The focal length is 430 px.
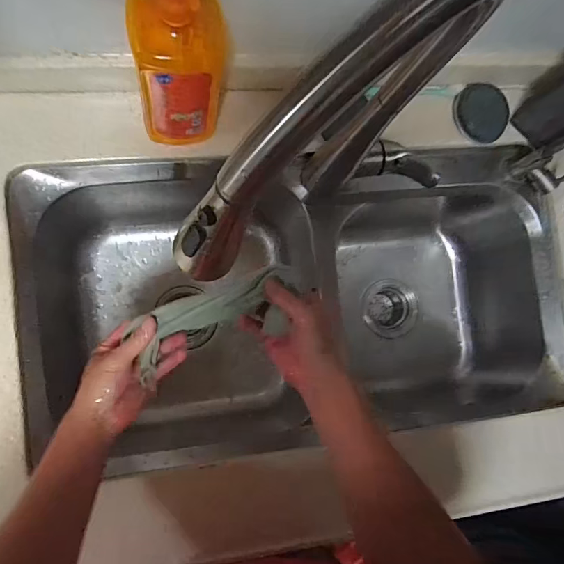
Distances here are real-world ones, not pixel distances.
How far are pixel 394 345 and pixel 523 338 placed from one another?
21.4 cm

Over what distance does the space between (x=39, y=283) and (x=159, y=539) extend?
0.365 m

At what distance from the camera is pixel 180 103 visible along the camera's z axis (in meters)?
0.453

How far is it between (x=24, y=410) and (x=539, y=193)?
78.3 cm

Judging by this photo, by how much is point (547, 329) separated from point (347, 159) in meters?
0.431

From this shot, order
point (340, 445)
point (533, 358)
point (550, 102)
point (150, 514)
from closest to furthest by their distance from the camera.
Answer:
point (340, 445) → point (150, 514) → point (550, 102) → point (533, 358)

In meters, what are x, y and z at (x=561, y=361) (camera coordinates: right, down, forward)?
(0.423, 0.123, 0.670)

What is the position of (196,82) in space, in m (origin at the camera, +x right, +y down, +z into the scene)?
(-0.085, -0.196, 0.429)

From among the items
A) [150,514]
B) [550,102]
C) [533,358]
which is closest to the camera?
[150,514]

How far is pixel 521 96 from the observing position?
0.691 meters

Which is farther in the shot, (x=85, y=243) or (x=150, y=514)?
(x=85, y=243)

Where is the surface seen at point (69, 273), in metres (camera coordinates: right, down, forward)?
(-0.321, -0.013, 0.626)

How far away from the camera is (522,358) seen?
71.7cm

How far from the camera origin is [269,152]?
22.4cm

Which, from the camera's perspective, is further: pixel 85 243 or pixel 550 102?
pixel 85 243

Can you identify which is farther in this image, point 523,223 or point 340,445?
point 523,223

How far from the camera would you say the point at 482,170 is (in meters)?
0.699

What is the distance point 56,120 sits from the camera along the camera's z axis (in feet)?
1.734

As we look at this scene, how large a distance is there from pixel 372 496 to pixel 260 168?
0.335m

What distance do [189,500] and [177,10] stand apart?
51.3cm

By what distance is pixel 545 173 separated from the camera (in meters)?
0.678

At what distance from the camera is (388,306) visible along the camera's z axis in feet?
2.909

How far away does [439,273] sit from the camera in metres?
0.852
